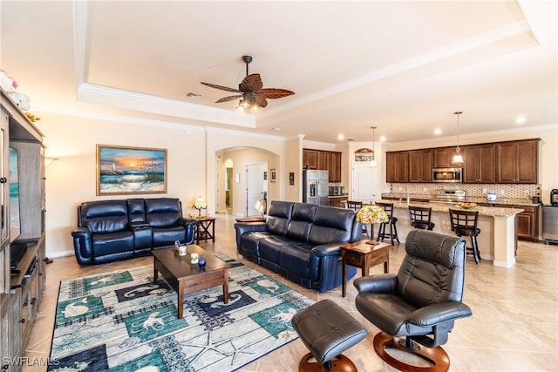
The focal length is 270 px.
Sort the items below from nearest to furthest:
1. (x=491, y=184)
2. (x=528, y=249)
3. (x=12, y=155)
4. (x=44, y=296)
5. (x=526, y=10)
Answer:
1. (x=526, y=10)
2. (x=12, y=155)
3. (x=44, y=296)
4. (x=528, y=249)
5. (x=491, y=184)

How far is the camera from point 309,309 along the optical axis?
219 centimetres

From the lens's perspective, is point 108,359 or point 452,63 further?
point 452,63

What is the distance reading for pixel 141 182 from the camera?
5652 millimetres

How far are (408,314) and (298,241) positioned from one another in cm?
228

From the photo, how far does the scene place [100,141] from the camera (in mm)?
5219

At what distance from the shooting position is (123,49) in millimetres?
3094

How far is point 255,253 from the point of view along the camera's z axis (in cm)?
436

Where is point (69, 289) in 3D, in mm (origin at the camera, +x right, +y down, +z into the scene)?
(-2657, 1315, 3393)

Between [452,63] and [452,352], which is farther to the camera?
[452,63]

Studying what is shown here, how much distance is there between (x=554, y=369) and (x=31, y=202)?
492 cm

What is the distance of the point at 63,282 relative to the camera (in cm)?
362

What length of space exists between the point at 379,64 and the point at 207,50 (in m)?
2.16

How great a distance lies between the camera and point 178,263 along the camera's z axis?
314 cm

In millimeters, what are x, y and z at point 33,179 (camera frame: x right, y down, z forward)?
(-2571, -73, 2805)

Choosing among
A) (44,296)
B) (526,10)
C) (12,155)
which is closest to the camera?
(526,10)

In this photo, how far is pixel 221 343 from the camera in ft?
7.66

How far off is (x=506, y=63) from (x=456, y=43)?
535mm

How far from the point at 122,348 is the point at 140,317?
0.49 meters

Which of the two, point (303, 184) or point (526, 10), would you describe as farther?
point (303, 184)

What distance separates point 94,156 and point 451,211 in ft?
21.9

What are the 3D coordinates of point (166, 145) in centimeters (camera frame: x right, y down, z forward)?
(-248, -91, 593)

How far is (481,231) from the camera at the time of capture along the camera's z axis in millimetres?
4711
